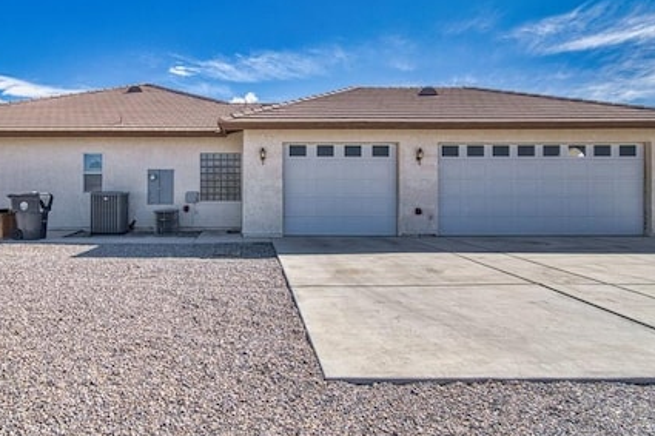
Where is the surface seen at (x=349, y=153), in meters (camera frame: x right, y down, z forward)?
(0.49, -1.75, 11.21)

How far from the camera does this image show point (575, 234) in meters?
12.2

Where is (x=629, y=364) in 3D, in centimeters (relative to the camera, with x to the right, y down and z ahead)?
(242, 117, 390)

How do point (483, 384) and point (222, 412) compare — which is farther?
point (483, 384)

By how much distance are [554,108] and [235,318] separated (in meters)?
11.3

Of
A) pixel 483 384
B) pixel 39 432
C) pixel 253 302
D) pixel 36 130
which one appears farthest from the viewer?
pixel 36 130

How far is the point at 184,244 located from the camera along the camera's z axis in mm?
9535

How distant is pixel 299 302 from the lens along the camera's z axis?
5.26 m

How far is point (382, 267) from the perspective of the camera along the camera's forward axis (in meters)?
7.63

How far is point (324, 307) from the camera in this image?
5145 millimetres

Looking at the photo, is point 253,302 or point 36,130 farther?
point 36,130

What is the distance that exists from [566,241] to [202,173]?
9.63 metres

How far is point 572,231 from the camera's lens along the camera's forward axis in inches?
480

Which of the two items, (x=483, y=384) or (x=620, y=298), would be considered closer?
(x=483, y=384)

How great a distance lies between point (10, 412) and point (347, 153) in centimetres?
948

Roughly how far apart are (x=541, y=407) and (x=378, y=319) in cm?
189

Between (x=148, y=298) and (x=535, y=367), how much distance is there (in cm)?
423

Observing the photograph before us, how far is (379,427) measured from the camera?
2.74 metres

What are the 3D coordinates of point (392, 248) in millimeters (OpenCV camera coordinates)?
(1332, 634, 9564)

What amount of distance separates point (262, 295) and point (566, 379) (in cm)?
332

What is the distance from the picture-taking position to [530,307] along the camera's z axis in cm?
544

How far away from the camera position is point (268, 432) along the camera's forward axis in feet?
8.46

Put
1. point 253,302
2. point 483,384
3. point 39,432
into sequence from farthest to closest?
1. point 253,302
2. point 483,384
3. point 39,432
